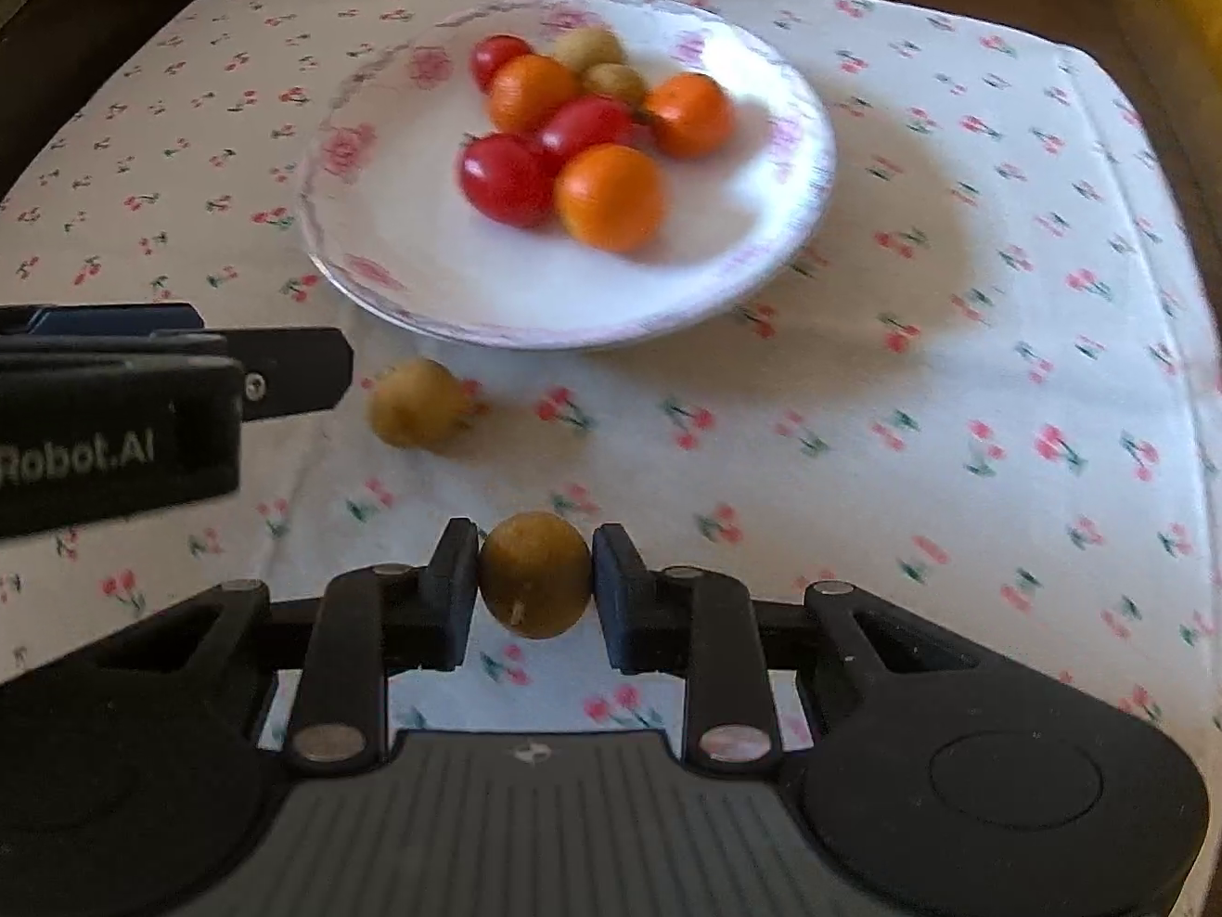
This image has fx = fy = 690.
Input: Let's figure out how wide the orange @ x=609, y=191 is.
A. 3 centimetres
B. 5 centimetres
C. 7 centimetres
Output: A. 3 centimetres
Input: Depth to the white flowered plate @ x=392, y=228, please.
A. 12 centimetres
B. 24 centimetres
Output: B. 24 centimetres
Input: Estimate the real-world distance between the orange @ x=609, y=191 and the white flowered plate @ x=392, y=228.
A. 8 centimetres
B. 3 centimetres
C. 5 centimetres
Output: A. 8 centimetres
